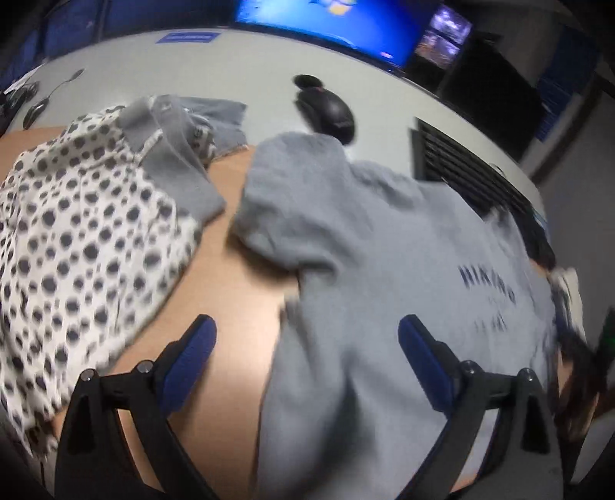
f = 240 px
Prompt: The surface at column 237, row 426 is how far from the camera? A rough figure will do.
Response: Looks like 12 centimetres.

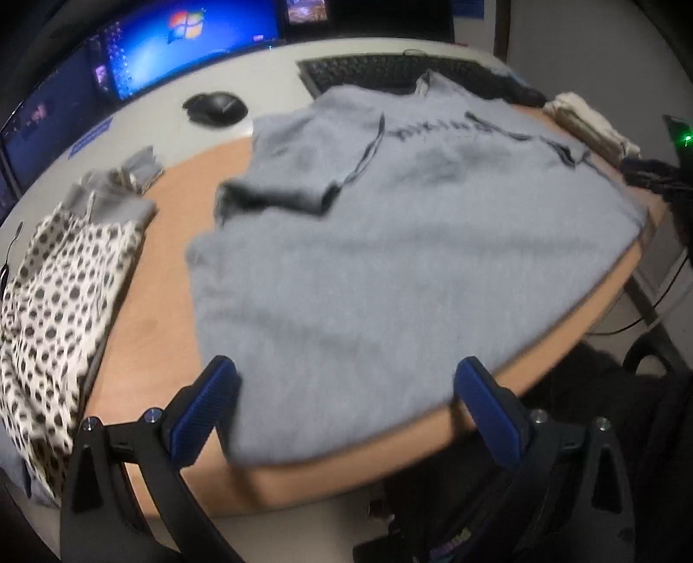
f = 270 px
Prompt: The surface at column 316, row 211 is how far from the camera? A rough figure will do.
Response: Looks like 18 centimetres.

